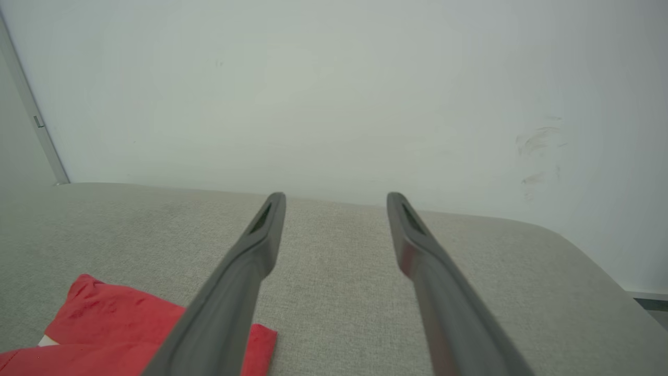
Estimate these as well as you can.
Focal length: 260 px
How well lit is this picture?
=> It is rather dim and muted, with a slight greenish tint.
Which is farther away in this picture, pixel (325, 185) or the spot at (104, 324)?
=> pixel (325, 185)
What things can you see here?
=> Red fabric, gripper fingers, a grey surface, pale walls
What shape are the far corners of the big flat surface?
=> They are rounded rather than sharp.
